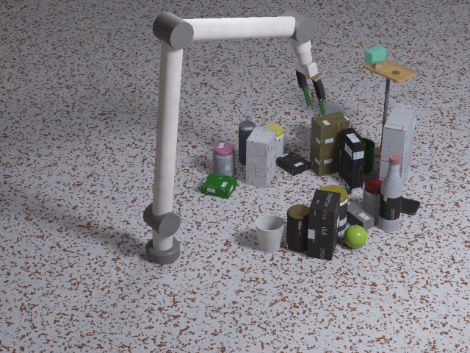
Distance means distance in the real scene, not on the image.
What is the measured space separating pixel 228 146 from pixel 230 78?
641mm

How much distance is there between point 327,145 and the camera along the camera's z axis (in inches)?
124.90

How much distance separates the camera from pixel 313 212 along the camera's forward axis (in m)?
2.798

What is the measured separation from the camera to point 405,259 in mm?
2869

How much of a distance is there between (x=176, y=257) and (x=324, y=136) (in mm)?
620

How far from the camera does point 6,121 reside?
138.33 inches

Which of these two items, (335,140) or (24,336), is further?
(335,140)

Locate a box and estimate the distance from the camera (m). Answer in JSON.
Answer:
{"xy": [399, 139], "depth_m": 3.025}

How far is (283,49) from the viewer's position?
3.972 meters

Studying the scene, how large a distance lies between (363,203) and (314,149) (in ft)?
0.900

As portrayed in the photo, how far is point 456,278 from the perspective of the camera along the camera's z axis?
2.801m

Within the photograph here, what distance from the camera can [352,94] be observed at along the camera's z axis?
3.671m

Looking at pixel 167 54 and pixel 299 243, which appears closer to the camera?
pixel 167 54

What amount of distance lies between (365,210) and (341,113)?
339 millimetres

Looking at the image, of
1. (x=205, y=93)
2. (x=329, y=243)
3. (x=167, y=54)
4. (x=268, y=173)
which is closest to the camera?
(x=167, y=54)

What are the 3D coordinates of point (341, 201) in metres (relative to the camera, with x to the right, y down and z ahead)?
(0.297, 0.068, 2.920)

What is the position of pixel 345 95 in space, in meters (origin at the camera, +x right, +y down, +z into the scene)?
(0.386, -0.281, 3.662)

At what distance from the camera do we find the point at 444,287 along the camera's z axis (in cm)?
277.0
